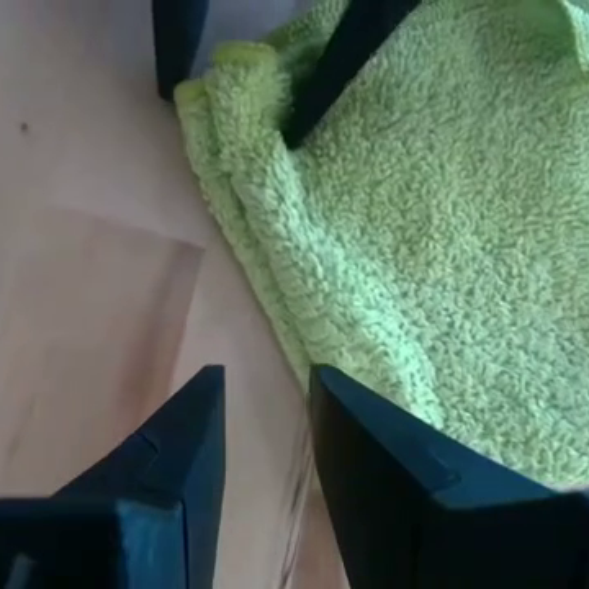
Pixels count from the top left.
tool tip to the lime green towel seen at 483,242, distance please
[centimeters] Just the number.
8.2
